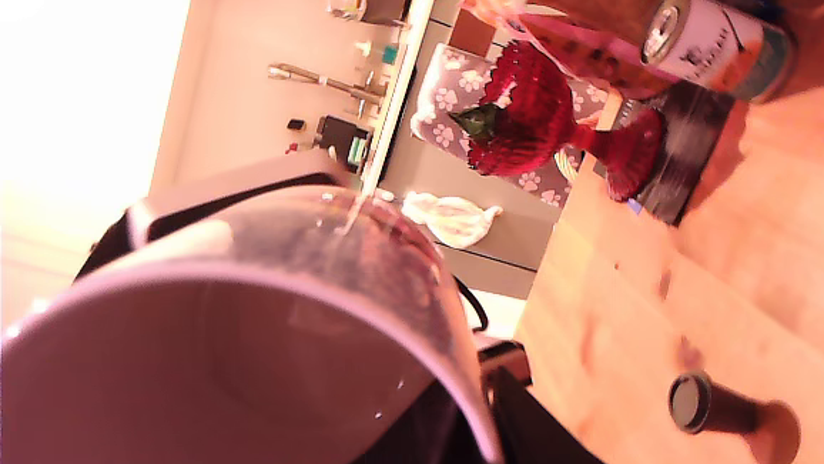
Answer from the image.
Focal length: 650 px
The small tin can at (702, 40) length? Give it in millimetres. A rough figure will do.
95 millimetres.

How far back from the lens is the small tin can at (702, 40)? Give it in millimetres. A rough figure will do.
419 millimetres or so.

